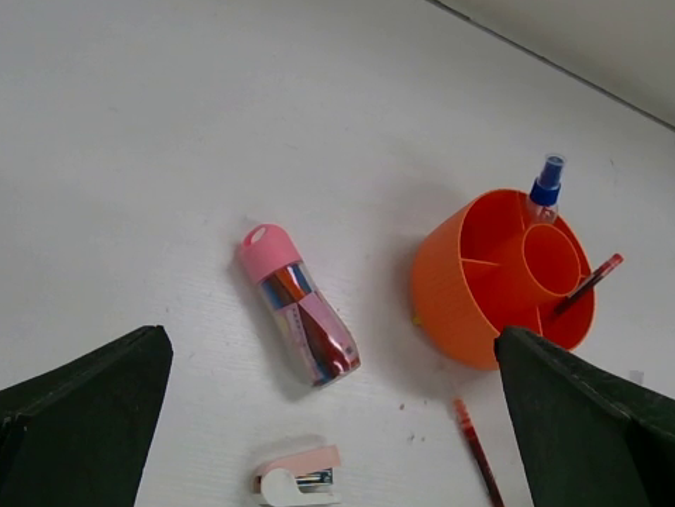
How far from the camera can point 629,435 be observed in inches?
3.06

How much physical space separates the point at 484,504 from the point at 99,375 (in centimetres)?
43.6

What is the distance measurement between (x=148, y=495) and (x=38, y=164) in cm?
24.7

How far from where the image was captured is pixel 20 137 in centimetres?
40.9

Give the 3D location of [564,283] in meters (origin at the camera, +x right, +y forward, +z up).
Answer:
(0.183, 0.438, -0.025)

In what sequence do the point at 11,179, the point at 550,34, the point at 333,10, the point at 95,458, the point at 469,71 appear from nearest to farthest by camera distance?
the point at 95,458 → the point at 11,179 → the point at 333,10 → the point at 469,71 → the point at 550,34

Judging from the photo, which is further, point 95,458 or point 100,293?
point 100,293

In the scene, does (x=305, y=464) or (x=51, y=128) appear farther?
(x=51, y=128)

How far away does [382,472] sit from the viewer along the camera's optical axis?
43.2 cm

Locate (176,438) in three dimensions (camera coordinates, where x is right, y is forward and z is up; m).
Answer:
(-0.111, 0.379, -0.129)

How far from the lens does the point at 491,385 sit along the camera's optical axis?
1.670 feet

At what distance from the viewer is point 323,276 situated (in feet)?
1.552

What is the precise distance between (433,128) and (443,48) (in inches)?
4.84

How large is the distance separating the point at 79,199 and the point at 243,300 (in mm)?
141

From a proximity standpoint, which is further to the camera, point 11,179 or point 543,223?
point 543,223

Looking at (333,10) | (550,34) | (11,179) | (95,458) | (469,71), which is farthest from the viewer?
(550,34)

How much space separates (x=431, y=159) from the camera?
57.9 centimetres

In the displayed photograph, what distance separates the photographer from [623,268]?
0.654 metres

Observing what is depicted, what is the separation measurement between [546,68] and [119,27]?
1.736ft

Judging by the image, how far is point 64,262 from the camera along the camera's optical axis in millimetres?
390

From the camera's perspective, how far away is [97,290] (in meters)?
0.392

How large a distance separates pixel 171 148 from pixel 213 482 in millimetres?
261

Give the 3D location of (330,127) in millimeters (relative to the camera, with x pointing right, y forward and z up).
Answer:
(-6, 535, 120)
